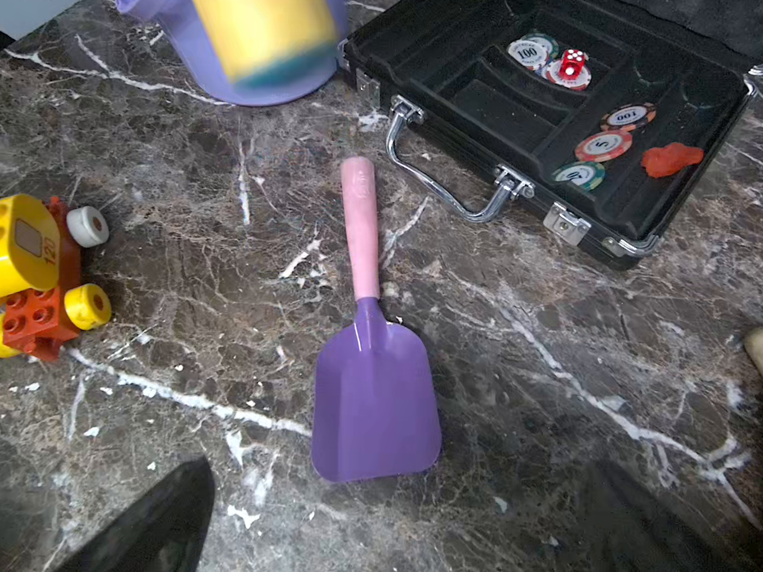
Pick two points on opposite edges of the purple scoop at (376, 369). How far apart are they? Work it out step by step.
True span: about 19.2 cm
Opposite edges: (376, 191), (376, 478)
Span in pixels = 478 - 191 = 287 px
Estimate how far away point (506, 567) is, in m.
0.199
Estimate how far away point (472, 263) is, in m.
0.280
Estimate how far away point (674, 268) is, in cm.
27.6
